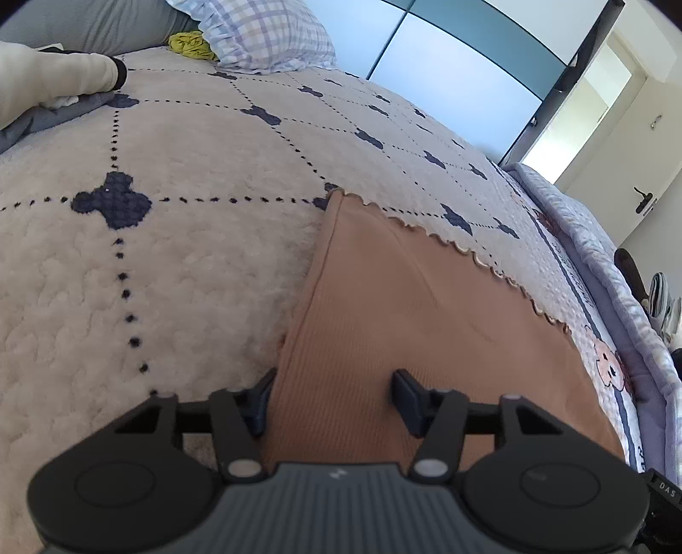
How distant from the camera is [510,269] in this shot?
403mm

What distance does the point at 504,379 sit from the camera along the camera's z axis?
208 millimetres

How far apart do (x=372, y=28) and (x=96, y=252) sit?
171.1 centimetres

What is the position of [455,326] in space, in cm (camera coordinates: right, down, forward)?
(8.4, 1.8, 21.7)

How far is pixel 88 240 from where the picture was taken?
145mm

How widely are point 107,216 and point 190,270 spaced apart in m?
0.08

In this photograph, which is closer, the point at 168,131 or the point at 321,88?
the point at 168,131

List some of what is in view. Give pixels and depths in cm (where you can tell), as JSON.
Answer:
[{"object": "cream sleeve", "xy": [56, 81]}, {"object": "fleecy cream blanket", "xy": [179, 272], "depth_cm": 16.6}, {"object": "crumpled yellow cloth", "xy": [192, 44], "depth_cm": 48.3}]

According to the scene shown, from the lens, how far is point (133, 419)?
0.243 ft

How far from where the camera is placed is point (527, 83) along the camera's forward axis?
1179mm

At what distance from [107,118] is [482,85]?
1.71 metres

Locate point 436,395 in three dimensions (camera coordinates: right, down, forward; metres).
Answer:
(0.035, 0.034, 0.106)

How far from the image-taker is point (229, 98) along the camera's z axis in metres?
0.38

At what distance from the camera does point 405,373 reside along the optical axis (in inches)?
5.56

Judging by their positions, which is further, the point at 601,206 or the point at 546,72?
the point at 601,206

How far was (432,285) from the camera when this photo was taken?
0.23 metres

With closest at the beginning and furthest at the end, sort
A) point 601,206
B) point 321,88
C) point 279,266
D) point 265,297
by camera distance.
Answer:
point 265,297 → point 279,266 → point 321,88 → point 601,206

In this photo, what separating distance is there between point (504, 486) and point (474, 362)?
0.17 meters
